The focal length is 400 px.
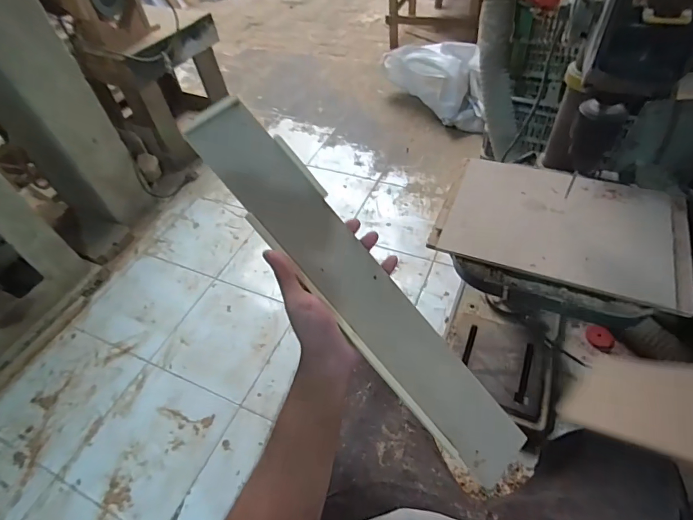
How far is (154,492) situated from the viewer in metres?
0.870

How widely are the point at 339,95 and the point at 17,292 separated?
1511mm

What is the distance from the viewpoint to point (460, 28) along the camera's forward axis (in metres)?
2.160

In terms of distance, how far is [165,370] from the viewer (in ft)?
3.463

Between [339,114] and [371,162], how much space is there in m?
0.426

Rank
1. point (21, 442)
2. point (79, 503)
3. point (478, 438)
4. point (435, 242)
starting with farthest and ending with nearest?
point (21, 442)
point (79, 503)
point (435, 242)
point (478, 438)

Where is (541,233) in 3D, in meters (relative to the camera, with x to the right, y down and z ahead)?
(0.267, -0.036, 0.549)

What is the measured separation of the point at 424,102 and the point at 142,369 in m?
1.508

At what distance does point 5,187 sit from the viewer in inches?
39.83

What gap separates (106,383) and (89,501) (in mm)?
277

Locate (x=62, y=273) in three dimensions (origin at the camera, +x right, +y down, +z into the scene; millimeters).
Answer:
(-838, 41, 1181)

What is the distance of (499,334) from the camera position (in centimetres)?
97.3

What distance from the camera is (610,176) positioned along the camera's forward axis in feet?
2.315

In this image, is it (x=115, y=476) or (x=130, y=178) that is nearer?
(x=115, y=476)

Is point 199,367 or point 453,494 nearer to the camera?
point 453,494

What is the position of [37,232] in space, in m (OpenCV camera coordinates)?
(-0.862, -0.076, 1.116)

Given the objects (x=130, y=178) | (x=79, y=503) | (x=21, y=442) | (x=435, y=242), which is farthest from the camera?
(x=130, y=178)

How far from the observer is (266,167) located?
0.384m

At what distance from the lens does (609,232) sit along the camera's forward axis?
1.770 feet

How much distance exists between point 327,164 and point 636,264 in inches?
48.40

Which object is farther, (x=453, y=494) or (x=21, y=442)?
(x=21, y=442)

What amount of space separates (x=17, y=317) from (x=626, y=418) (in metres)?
1.352

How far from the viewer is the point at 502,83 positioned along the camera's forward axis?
102.1 centimetres
